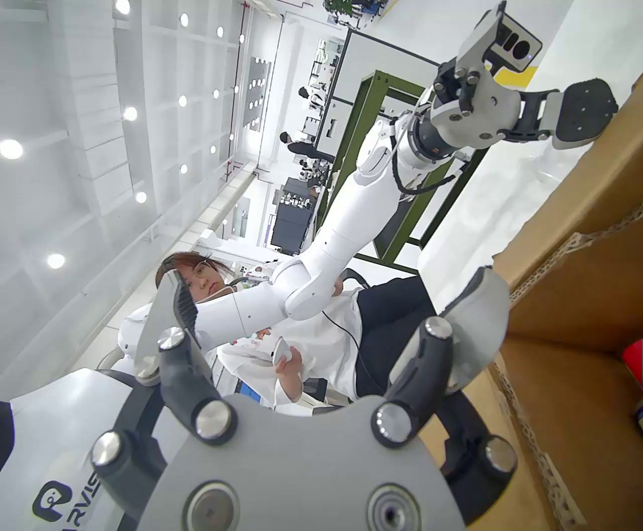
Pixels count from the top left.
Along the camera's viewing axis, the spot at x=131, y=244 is 4.75 metres out.
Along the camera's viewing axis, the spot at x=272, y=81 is 5.98 metres out.
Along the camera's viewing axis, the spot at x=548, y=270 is 0.13 metres out.
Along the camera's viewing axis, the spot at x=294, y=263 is 0.50 metres out.
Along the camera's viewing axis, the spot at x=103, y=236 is 4.20 metres out.
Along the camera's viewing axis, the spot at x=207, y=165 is 6.33 metres out.
